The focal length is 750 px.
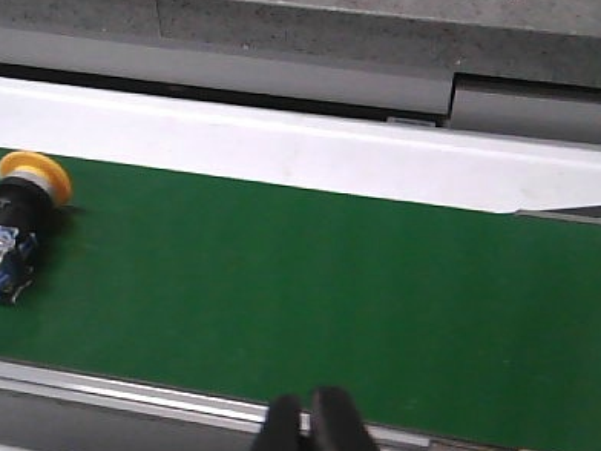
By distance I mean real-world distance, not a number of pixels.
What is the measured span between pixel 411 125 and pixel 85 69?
0.893ft

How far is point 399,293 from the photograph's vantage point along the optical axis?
36.5cm

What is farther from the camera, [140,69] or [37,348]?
[140,69]

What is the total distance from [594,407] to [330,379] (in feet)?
0.362

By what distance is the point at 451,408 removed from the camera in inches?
12.37

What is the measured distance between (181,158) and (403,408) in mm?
306

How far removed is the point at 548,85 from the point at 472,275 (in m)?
0.245

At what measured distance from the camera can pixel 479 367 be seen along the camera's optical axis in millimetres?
331

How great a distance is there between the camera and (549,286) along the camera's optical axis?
0.369 meters

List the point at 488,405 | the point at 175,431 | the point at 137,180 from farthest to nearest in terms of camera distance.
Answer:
the point at 137,180
the point at 175,431
the point at 488,405

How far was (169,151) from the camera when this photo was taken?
568 mm

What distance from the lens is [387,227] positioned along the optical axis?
0.401m

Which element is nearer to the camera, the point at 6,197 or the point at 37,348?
the point at 37,348

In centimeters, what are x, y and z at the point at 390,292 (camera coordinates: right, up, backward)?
(4.4, -3.2, -36.6)

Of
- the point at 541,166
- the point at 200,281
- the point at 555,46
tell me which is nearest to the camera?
the point at 200,281

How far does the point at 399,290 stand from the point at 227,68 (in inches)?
11.87

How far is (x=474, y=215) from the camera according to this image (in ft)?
1.339

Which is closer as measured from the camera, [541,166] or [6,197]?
[6,197]

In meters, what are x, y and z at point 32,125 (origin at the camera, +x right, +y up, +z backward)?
(-0.208, 0.078, -0.593)

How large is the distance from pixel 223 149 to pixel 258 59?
79 millimetres

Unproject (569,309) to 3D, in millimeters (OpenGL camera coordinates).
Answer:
(127, -40, -358)

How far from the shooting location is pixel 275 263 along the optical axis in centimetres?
38.1

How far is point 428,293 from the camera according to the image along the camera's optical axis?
365 millimetres
